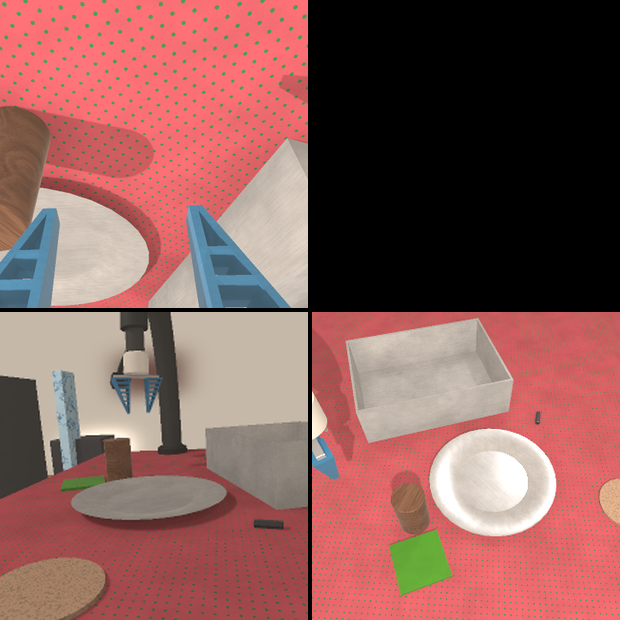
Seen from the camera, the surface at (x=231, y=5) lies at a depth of 201 millimetres.
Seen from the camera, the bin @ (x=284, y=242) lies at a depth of 249 millimetres.
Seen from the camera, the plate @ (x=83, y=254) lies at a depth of 367 millimetres.
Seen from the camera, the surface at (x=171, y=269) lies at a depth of 407 millimetres.
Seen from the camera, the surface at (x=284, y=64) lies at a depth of 229 millimetres.
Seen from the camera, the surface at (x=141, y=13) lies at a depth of 200 millimetres.
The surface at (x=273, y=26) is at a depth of 211 millimetres.
